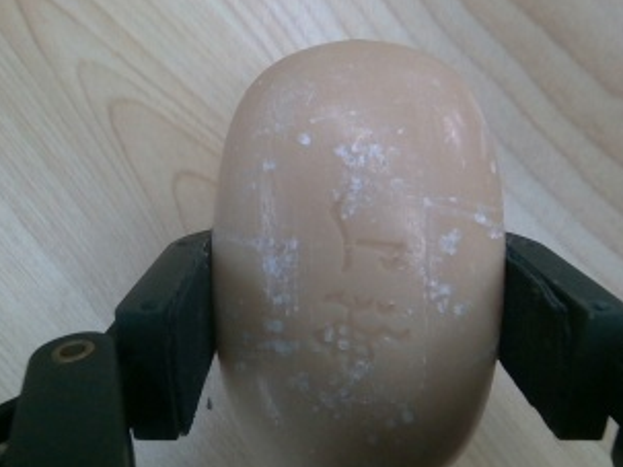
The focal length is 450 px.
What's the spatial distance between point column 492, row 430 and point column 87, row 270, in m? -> 0.136
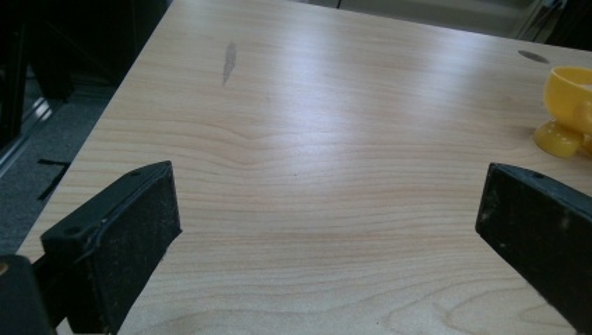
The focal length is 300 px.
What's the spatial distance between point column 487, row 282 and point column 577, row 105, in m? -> 0.179
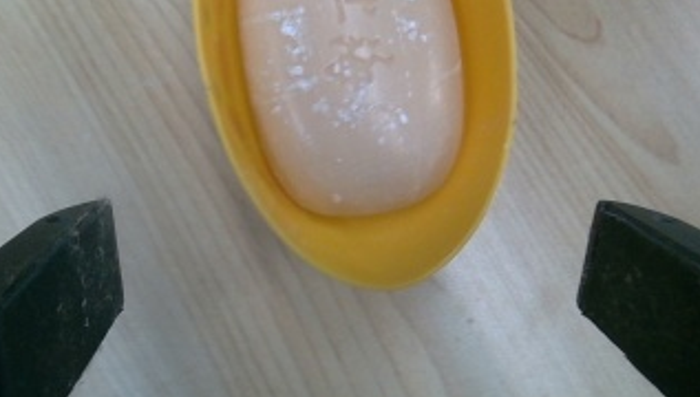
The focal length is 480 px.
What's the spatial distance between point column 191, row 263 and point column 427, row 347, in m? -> 0.088
